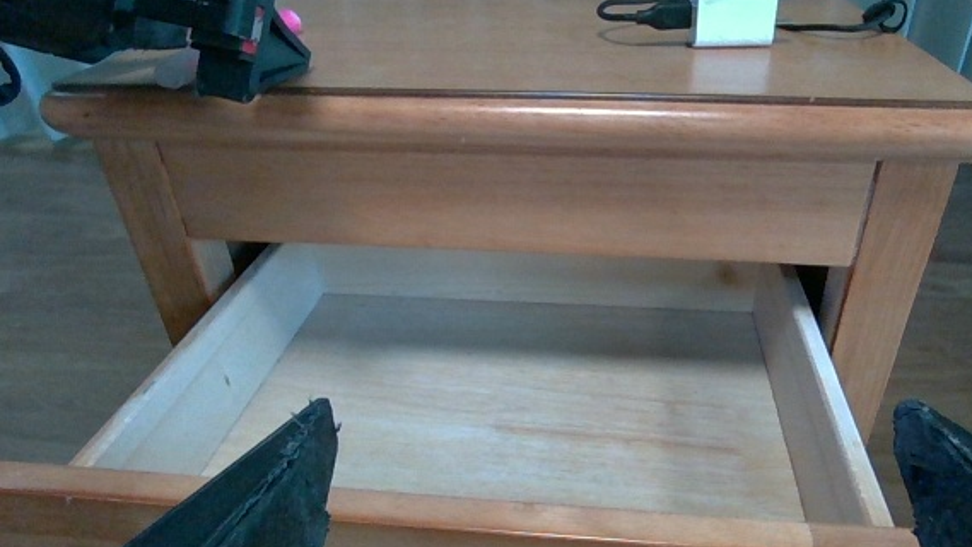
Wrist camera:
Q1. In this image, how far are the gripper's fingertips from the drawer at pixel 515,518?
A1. ~150 mm

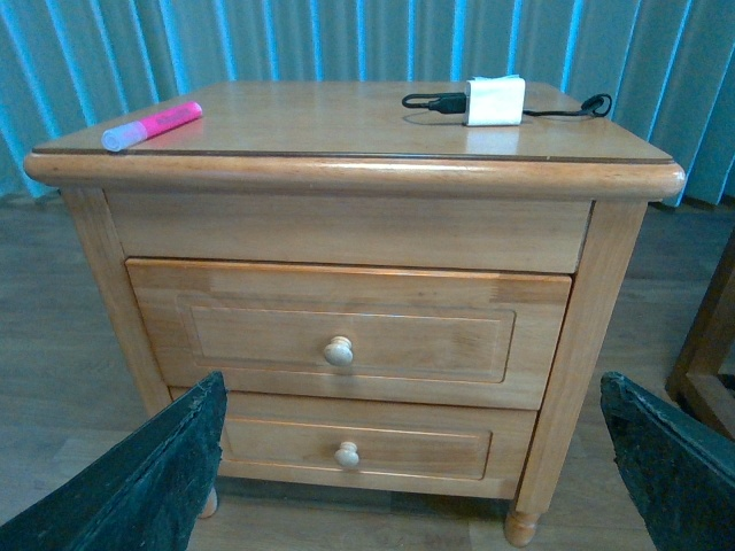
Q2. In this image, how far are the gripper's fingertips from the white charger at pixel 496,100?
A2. ~339 mm

